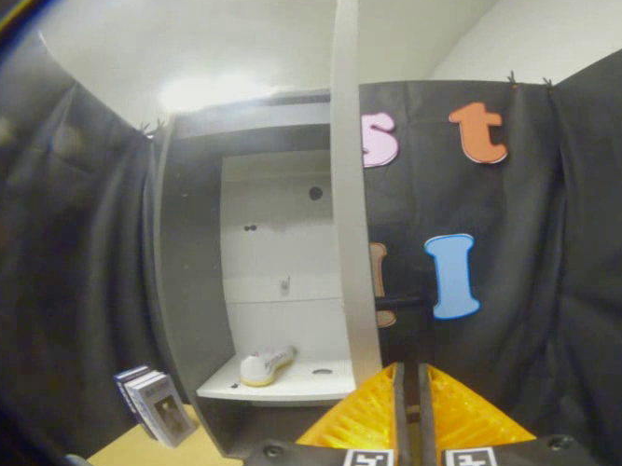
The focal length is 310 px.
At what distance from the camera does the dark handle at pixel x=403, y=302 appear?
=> 33.6in, roughly.
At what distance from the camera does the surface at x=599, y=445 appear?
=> 15.5in, roughly.
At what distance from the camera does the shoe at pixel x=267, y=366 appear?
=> 20.9in, roughly.
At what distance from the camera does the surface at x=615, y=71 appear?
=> 18.9in, roughly.
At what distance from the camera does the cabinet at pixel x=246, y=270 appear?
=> 29.5in, roughly.
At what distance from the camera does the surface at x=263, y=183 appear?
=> 31.0in, roughly.
